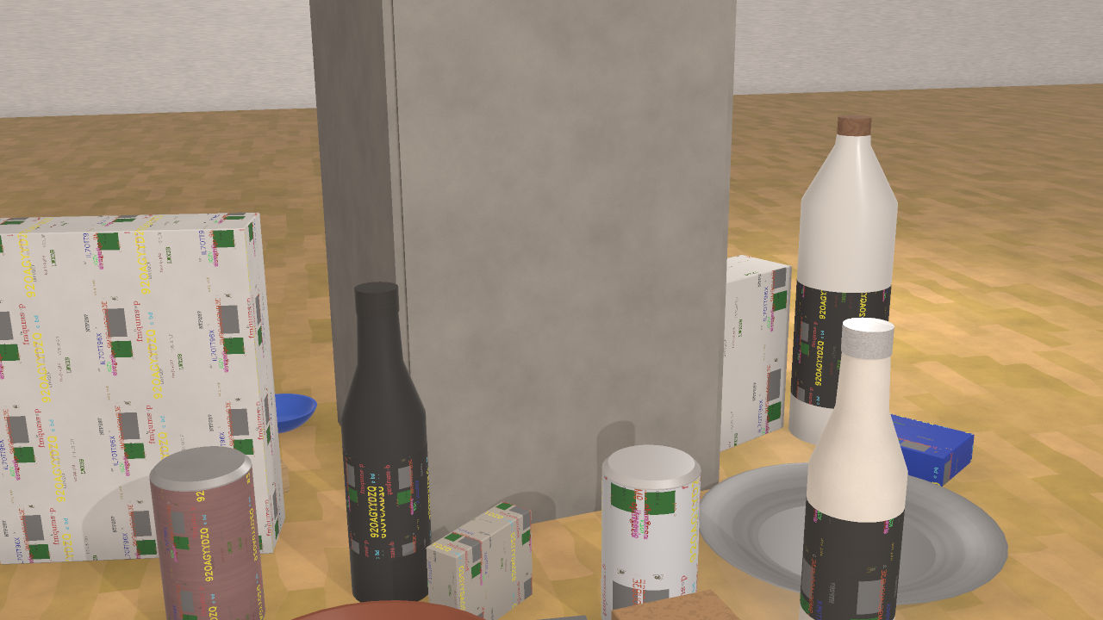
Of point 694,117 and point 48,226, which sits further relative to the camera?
point 694,117

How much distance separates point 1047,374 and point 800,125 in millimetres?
2372

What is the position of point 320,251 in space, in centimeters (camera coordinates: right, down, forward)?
(-39.4, -9.9, 187.2)

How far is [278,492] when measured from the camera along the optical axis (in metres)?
0.90

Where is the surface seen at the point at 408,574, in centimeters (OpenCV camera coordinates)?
(-10.3, 19.0, 78.8)

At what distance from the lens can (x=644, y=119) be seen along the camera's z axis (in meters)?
0.86

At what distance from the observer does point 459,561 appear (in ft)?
2.38

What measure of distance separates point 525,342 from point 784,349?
0.33 metres

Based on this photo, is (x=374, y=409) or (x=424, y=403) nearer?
(x=374, y=409)

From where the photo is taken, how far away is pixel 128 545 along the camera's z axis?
858 mm

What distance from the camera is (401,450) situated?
0.76 m

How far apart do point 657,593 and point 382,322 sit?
25.9 centimetres

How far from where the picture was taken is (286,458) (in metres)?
1.05

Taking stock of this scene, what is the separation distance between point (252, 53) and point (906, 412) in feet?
11.29

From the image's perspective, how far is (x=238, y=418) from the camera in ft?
2.74

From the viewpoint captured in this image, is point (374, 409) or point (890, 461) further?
point (374, 409)

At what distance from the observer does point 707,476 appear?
38.15 inches
